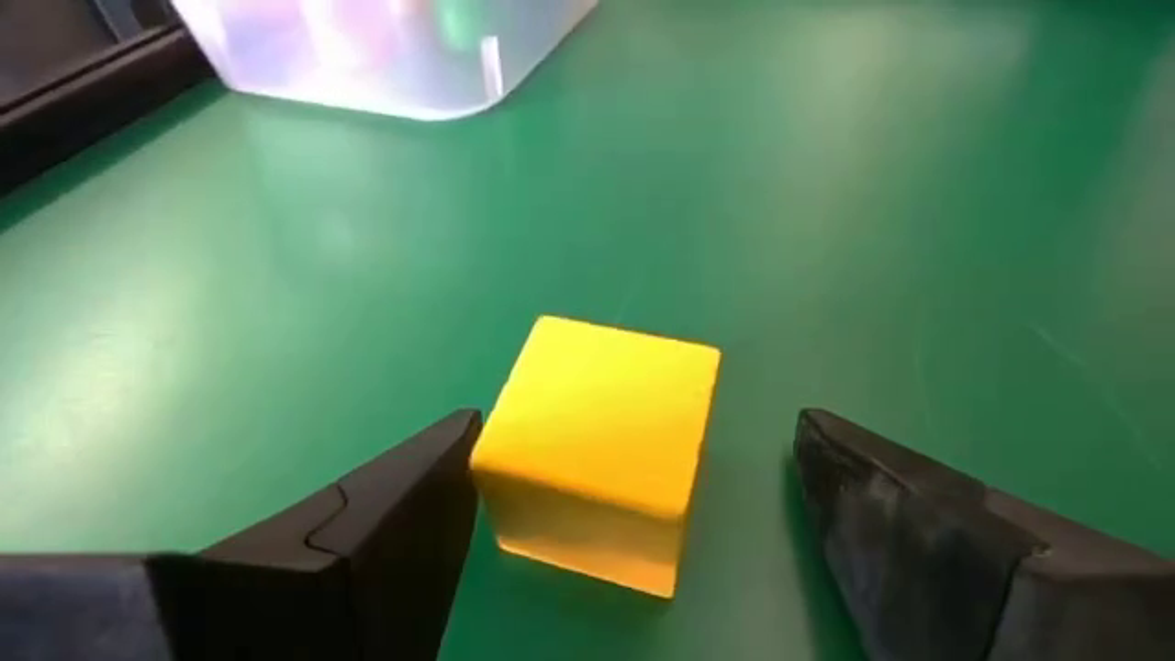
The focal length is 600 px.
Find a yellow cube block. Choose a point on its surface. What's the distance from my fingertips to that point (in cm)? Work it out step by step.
Where the fingertips would meet: pixel (646, 440), depth ≈ 11.0 cm
Yellow cube block: pixel (597, 450), depth ≈ 7.7 cm
Forward = object depth − fingertip depth = 7.7 − 11.0 = -3.3 cm
Right of the fingertips ≈ -0.9 cm
Down from the fingertips ≈ -0.4 cm
Total distance = √(forward² + right² + down²) = √((-3.3)² + (-0.9)² + (-0.4)²) = 3.4 cm
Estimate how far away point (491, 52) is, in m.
0.191
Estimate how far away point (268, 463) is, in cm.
10.8
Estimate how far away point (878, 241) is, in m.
0.140
